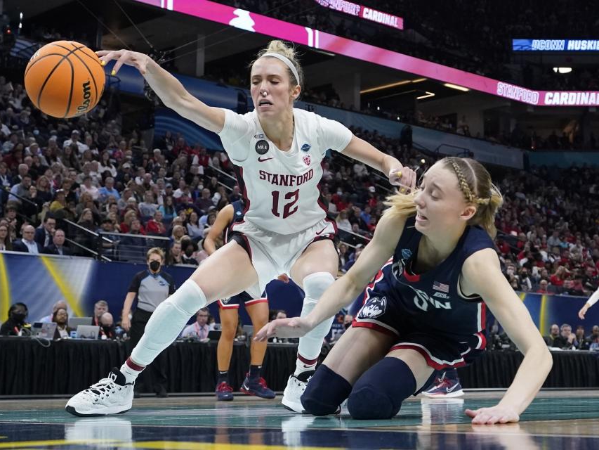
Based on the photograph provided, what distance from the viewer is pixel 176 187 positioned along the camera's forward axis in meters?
15.4

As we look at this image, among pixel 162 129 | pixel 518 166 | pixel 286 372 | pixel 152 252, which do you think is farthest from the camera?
pixel 518 166

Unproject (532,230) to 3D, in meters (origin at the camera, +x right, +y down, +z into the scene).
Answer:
(6.78, 0.15, 23.00)

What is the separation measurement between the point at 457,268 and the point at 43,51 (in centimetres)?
283

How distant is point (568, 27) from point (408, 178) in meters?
32.7

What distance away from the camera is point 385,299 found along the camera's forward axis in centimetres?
400

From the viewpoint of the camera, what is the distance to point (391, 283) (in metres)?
3.97

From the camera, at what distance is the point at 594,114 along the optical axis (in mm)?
33823

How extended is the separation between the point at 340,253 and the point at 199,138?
8.11m

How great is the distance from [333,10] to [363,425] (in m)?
24.1

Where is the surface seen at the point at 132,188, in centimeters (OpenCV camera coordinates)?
(-293, -65, 1376)

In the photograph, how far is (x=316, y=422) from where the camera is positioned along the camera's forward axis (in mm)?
3421

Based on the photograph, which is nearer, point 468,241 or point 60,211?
point 468,241

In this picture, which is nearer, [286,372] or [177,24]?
[286,372]

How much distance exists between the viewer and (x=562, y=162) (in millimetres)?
31796

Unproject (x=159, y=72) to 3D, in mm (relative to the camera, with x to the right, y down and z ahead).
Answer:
(-744, -809, 4163)

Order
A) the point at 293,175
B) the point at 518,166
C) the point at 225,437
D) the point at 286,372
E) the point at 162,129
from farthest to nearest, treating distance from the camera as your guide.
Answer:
the point at 518,166 → the point at 162,129 → the point at 286,372 → the point at 293,175 → the point at 225,437

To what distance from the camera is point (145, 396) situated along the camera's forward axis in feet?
27.9

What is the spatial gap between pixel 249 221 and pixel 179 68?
20523 millimetres

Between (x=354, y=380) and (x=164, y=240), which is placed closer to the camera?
(x=354, y=380)

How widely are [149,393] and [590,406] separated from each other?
5108 mm

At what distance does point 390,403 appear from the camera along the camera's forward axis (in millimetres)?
3539

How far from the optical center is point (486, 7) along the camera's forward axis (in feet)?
111
